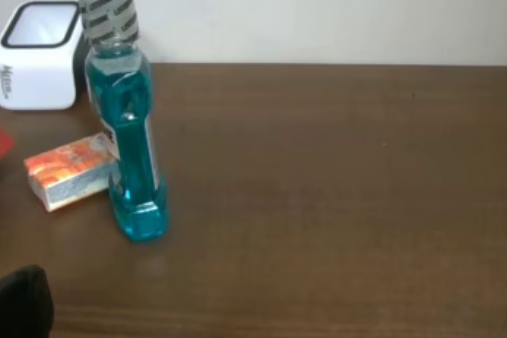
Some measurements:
Depth of the bottle at <117, 68> from the viewer? Estimated at 27.9 centimeters.
Estimate the left/right move needed to align the gripper with the bottle at <117, 68>. I'd say 9.5 centimeters to the left.
